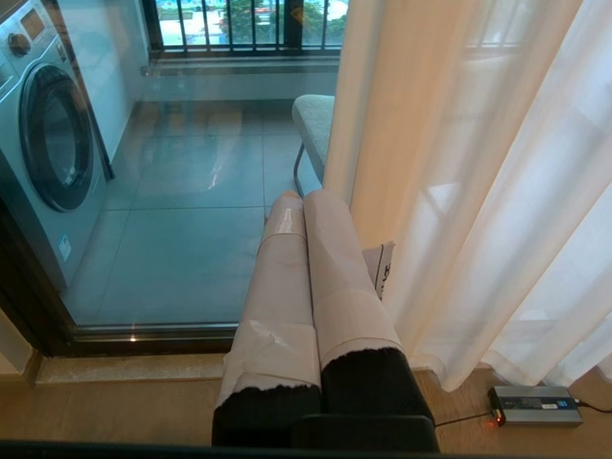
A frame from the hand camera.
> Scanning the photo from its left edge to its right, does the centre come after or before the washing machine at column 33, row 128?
After.
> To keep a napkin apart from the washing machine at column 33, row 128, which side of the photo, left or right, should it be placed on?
Right.
